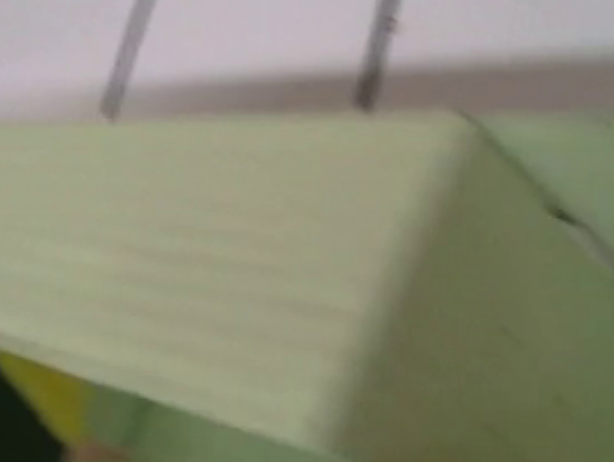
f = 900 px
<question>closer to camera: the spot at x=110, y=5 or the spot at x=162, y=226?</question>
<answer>spot at x=162, y=226</answer>
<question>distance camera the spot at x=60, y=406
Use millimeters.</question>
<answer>199</answer>
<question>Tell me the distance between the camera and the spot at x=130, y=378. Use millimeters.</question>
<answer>95</answer>
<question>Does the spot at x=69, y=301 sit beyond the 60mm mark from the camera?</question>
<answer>Yep</answer>
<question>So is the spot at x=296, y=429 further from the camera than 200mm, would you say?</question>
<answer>Nope</answer>
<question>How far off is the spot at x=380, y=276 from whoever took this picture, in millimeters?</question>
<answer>85</answer>
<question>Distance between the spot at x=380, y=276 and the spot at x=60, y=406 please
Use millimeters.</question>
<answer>135</answer>
